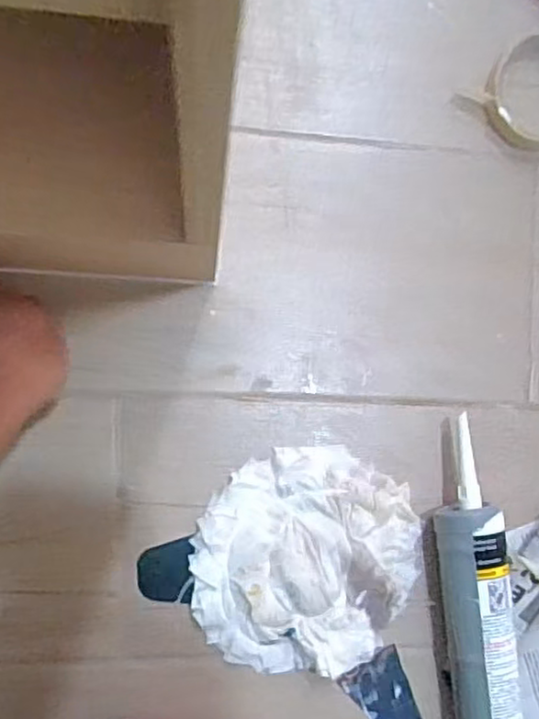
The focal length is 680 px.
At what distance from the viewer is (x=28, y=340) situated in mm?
427

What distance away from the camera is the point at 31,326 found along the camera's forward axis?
438 mm

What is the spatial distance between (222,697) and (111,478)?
0.196 m

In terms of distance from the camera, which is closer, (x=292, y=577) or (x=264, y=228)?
(x=292, y=577)

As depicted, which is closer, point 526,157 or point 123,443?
point 123,443

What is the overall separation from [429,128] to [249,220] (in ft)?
0.541

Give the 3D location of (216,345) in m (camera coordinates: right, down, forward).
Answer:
(-0.040, -0.008, 0.544)

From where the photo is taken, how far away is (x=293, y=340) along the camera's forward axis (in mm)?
552

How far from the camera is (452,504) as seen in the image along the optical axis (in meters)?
0.532

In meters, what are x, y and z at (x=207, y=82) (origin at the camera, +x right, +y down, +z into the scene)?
(-0.036, -0.167, 0.463)

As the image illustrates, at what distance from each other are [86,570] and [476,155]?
44.9cm

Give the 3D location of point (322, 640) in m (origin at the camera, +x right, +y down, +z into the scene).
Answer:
(0.041, 0.218, 0.502)

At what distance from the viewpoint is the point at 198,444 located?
20.78 inches

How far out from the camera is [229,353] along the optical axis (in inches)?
21.47

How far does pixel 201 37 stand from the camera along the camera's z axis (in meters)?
0.452

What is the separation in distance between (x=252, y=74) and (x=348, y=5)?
3.94 inches

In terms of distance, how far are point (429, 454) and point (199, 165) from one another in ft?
0.914

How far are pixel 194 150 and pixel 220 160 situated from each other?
0.72 inches

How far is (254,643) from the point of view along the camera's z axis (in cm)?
50.7

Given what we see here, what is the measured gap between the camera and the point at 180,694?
0.514 metres
